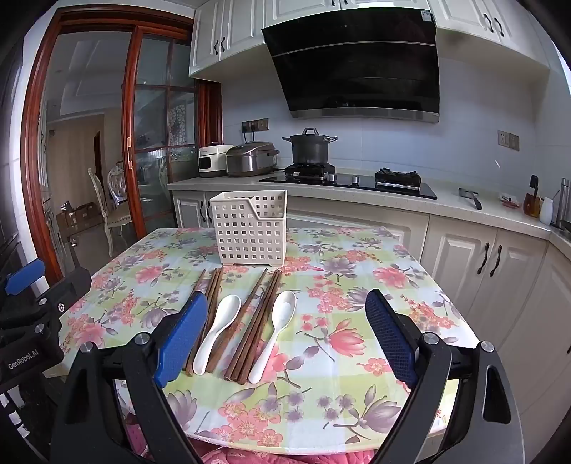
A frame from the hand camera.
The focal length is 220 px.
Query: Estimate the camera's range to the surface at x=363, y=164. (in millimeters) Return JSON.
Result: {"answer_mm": 1247}
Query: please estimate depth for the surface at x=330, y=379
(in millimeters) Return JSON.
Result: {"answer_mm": 212}
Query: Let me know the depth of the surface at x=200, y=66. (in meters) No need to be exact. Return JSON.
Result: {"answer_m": 1.15}
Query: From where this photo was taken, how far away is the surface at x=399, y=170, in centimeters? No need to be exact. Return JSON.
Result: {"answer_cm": 114}
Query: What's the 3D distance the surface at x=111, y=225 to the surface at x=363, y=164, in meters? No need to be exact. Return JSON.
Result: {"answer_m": 2.64}
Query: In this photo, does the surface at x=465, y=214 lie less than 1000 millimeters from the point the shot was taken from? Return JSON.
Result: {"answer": true}
